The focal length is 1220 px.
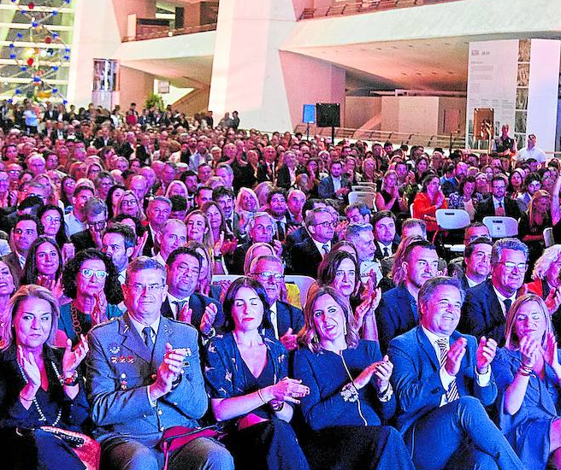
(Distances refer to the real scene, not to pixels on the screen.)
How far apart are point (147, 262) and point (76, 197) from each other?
5.28 meters

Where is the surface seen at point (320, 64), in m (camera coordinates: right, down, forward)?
(1.20, -5.12, 36.79)

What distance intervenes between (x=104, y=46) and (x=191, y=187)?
4145cm

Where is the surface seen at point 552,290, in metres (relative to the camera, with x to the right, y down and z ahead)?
(1.41, 0.29, 6.27)

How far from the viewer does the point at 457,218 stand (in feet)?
40.9

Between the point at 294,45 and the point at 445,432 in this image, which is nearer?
the point at 445,432

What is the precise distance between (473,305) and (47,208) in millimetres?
3355

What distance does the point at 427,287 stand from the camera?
507 centimetres

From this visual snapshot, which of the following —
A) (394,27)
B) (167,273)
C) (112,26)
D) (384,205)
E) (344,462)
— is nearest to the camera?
(344,462)

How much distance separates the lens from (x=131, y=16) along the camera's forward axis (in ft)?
172

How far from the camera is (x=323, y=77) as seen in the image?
3703cm

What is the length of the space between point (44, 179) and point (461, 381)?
620 centimetres

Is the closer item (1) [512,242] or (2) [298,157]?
(1) [512,242]

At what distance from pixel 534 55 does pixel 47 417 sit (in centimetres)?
2143

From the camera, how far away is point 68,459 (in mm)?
4470

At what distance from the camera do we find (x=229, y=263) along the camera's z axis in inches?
349

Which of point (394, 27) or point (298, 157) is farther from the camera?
point (394, 27)

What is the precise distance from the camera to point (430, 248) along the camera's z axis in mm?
6442

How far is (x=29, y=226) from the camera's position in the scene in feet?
23.3

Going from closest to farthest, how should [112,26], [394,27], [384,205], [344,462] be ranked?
[344,462] → [384,205] → [394,27] → [112,26]

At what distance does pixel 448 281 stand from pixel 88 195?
5264 millimetres

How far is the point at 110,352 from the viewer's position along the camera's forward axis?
4813mm

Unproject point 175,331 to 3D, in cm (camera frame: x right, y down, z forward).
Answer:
(-43, 39, 498)
